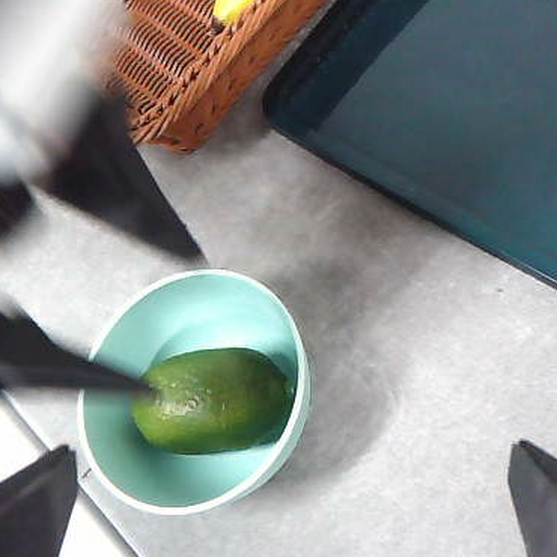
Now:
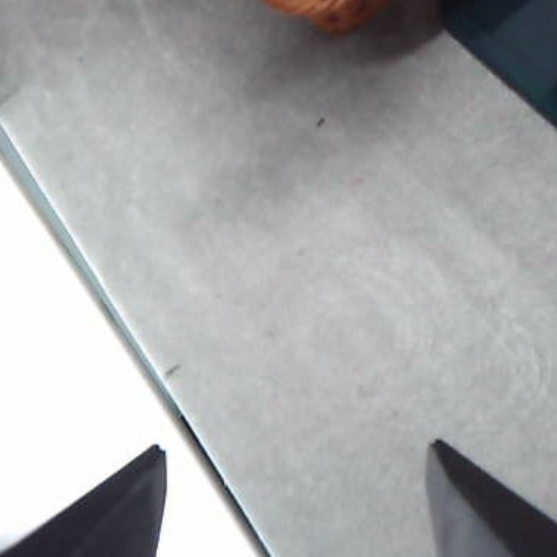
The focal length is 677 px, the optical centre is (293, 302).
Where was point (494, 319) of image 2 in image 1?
[350, 362]
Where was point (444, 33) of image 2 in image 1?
[272, 132]
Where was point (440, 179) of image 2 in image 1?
[287, 253]
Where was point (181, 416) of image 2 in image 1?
[101, 513]
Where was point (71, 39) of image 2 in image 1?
out of view
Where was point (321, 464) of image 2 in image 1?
[225, 527]
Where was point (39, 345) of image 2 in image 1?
out of view
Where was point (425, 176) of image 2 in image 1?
[275, 253]
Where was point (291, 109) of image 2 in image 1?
hidden
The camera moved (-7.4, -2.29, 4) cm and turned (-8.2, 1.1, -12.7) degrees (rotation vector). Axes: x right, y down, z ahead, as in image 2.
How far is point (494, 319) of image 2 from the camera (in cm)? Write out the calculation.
In image 1: (350, 362)
Lens distortion: small
Without the rotation = (350, 362) rotated by (8.2, -1.1, 12.7) degrees = (333, 275)
Shift in x = 333 − 494 = -161 px
Pixels from centre = 333 − 293 = 40 px
Depth = (focal length × move right − pixels from centre × move ahead) / shift = (677 × (-7.4) − 40 × 4) / (-161) = (-5009.8 − 160) / (-161) = -5169.8 / (-161) = 32.1 cm
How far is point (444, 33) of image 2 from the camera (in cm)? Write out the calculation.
In image 1: (272, 132)
Lens distortion: small
Without the rotation = (272, 132) rotated by (8.2, -1.1, 12.7) degrees = (309, 23)
Shift in x = 309 − 444 = -135 px
Pixels from centre = 309 − 293 = 16 px
Depth = (focal length × move right − pixels from centre × move ahead) / shift = (677 × (-7.4) − 16 × 4) / (-135) = (-5009.8 − 64) / (-135) = -5073.8 / (-135) = 37.6 cm
